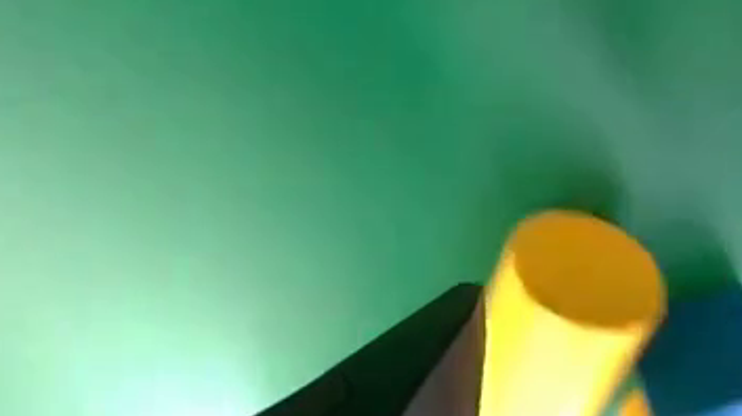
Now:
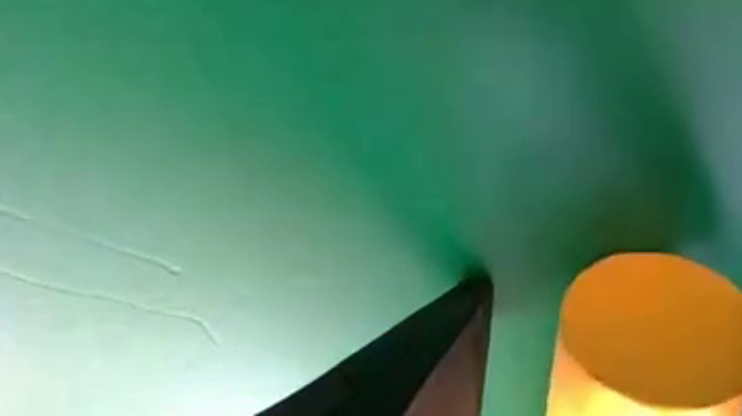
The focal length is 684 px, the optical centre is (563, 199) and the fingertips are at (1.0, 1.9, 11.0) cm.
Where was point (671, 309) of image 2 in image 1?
[595, 256]
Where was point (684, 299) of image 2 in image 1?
[605, 249]
